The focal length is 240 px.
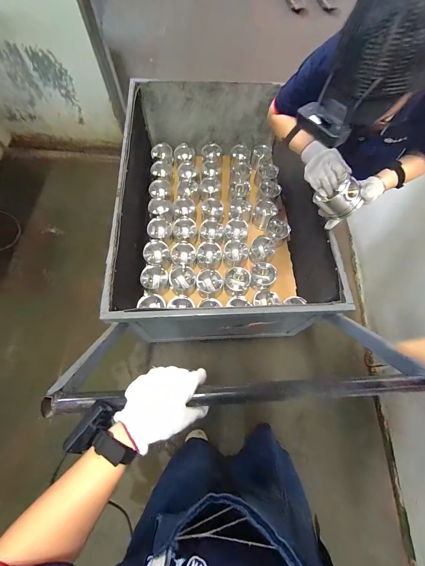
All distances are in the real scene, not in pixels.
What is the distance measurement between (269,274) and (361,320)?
2.607 ft

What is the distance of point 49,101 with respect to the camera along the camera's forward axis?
1.596m

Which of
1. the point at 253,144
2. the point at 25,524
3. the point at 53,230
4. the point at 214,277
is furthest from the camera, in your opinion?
the point at 53,230

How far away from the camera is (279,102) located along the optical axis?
745mm

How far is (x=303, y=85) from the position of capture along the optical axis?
2.200ft

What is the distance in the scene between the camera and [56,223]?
1.759 meters

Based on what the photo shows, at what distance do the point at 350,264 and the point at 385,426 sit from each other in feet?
3.020

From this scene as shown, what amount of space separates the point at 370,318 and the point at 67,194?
2324mm

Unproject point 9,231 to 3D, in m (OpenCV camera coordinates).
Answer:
(-1.300, -0.323, 1.617)

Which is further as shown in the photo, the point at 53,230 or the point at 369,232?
the point at 53,230

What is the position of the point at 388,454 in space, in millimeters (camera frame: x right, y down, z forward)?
(852, 829, 1116)

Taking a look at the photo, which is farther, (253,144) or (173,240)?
(253,144)

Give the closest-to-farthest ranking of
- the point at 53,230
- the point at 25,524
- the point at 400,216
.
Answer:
the point at 25,524, the point at 400,216, the point at 53,230

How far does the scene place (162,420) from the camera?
0.371 metres

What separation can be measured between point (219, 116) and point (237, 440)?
5.499 feet

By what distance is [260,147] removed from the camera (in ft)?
4.538

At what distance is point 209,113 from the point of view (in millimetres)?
1267

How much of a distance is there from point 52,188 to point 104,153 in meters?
0.487

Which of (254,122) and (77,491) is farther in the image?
(254,122)

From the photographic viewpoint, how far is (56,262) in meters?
1.890

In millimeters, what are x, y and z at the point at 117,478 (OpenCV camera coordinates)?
(-129, 269, 330)

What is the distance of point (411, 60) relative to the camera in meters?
0.377

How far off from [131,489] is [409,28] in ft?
5.206
